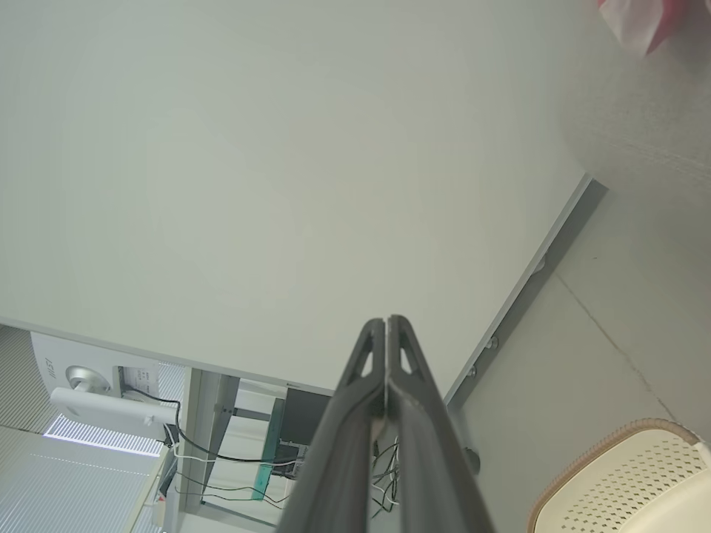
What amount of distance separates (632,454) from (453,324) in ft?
1.589

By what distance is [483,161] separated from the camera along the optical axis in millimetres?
682

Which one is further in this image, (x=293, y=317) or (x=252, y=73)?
(x=293, y=317)

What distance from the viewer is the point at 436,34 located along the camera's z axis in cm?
59.7

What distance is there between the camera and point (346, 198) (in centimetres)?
71.9

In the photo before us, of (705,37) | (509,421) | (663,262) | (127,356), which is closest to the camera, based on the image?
(705,37)

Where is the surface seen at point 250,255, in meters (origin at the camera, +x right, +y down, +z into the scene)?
(-0.216, -0.022, 0.777)

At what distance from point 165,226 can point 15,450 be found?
88.18 inches

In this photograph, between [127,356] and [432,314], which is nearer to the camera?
[432,314]

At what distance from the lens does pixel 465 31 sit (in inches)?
23.34

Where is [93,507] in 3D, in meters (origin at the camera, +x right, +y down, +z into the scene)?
(-1.453, 1.333, 1.960)

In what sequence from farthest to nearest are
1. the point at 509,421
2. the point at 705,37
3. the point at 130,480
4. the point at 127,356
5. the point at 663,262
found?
the point at 130,480, the point at 127,356, the point at 509,421, the point at 663,262, the point at 705,37

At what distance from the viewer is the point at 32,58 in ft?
2.047

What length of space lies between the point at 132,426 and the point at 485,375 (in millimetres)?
1175

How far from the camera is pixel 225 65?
2.052 ft

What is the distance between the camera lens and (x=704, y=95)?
190 mm

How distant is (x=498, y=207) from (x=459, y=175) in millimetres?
106

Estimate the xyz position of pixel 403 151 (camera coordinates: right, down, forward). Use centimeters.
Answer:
(8.8, -21.0, 67.9)

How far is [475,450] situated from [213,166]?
89.2cm

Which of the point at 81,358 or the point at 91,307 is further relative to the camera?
the point at 81,358

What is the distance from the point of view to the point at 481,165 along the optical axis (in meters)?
0.686

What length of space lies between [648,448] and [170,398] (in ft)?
4.495

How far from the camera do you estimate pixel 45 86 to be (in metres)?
0.643
